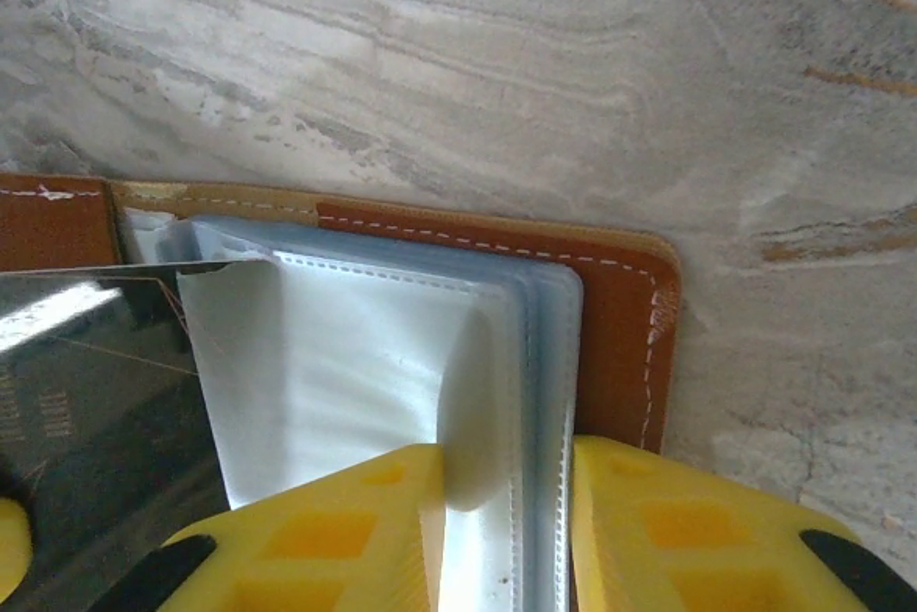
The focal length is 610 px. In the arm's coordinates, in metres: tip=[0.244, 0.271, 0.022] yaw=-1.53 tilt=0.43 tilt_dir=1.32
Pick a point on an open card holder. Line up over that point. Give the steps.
Open card holder: pixel (616, 316)
Where the gripper would land: (508, 468)
Error right in the image ≈ 0.014 m
Error up in the image ≈ 0.025 m
Image right, in the arm's axes = (cos(yaw), sin(yaw)) = (cos(-1.53), sin(-1.53)) = (0.041, -0.999)
Image up, in the arm's axes = (-sin(yaw), cos(yaw)) = (0.999, 0.041)
Move = error right × image right + error up × image up = 0.014 × (0.041, -0.999) + 0.025 × (0.999, 0.041) = (0.026, -0.013) m
Target = tip + move = (0.244, 0.271) + (0.026, -0.013) = (0.270, 0.258) m
Length of the move = √(0.026² + (-0.013)²) = 0.029 m
Lined up already (within 0.02 m)? 0.029 ≥ 0.02, so no
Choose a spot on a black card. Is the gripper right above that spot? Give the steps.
Black card: pixel (94, 409)
Where the gripper would land: (508, 468)
Error right in the image ≈ -0.062 m
Error up in the image ≈ 0.009 m
Image right, in the arm's axes = (cos(yaw), sin(yaw)) = (cos(-1.53), sin(-1.53)) = (0.041, -0.999)
Image up, in the arm's axes = (-sin(yaw), cos(yaw)) = (0.999, 0.041)
Move = error right × image right + error up × image up = -0.062 × (0.041, -0.999) + 0.009 × (0.999, 0.041) = (0.006, 0.062) m
Target = tip + move = (0.244, 0.271) + (0.006, 0.062) = (0.250, 0.333) m
Length of the move = √(0.006² + 0.062²) = 0.062 m
Lined up (within 0.02 m)? 0.062 ≥ 0.02, so no
